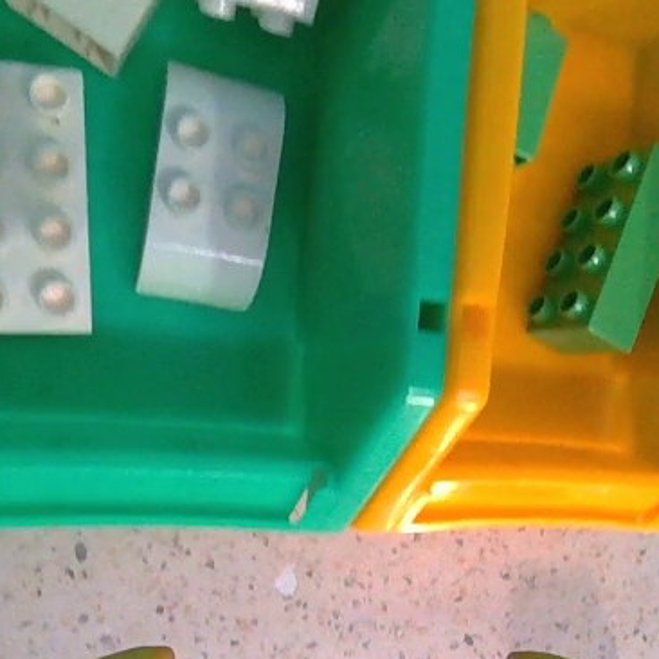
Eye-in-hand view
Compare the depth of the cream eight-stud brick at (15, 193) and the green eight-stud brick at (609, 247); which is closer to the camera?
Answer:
The cream eight-stud brick.
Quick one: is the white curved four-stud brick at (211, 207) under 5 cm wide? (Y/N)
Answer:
Y.
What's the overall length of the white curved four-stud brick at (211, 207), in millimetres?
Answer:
Roughly 60 mm.
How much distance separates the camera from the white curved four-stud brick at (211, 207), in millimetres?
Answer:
Roughly 184 mm.
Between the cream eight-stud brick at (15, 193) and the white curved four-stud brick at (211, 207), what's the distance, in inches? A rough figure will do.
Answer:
Roughly 2 in.
